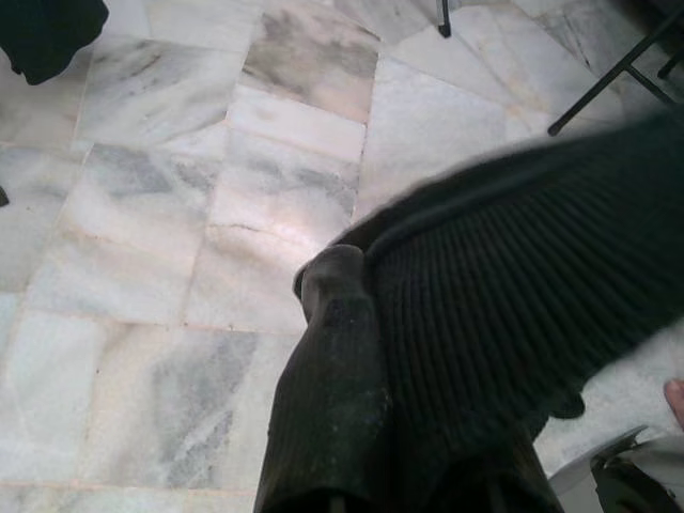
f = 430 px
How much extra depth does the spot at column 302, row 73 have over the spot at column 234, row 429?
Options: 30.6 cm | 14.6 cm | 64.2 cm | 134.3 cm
30.6 cm
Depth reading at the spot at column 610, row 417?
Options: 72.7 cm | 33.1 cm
72.7 cm
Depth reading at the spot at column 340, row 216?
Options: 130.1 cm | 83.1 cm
83.1 cm
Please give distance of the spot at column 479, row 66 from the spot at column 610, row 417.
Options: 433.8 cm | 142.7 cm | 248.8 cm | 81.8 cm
81.8 cm
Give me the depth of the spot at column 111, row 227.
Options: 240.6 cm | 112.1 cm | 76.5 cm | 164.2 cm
76.5 cm
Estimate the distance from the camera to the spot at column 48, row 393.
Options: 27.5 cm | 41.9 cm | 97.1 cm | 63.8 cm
63.8 cm
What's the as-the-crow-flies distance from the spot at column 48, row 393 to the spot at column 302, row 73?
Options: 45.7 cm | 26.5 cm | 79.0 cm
79.0 cm
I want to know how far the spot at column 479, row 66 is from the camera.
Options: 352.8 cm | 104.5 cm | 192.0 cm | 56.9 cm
104.5 cm
